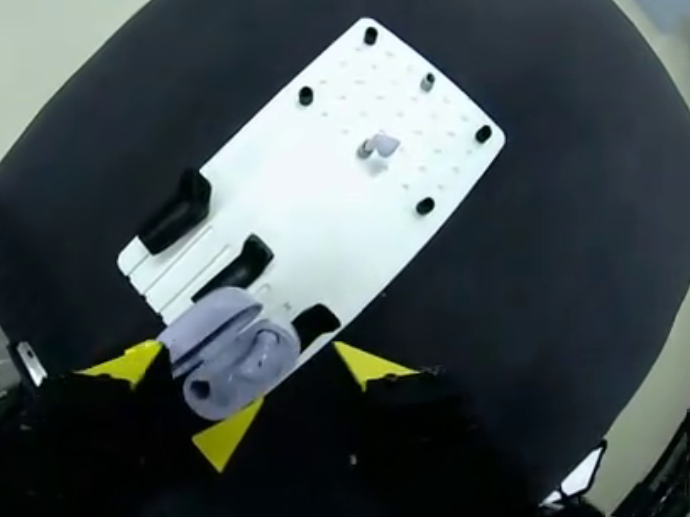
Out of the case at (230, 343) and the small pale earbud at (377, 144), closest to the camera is the case.
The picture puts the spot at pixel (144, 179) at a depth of twenty-five centimetres.
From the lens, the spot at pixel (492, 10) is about twenty-eight centimetres away.
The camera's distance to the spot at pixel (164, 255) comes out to twenty-four centimetres.
